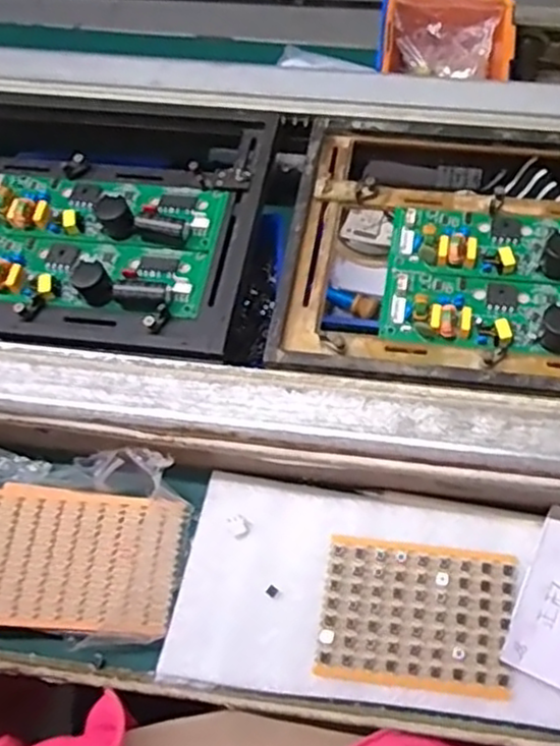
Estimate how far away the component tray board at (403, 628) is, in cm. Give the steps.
Endpoints: (321, 604), (507, 628)
True size ≈ 11.9 cm
Size in pixels = √((507 − 321)² + (628 − 604)²) = 188 px
Focal length ≈ 710 px
Depth = focal length × true size / size in pixels = 710 × 11.9 / 188 = 44.9 cm
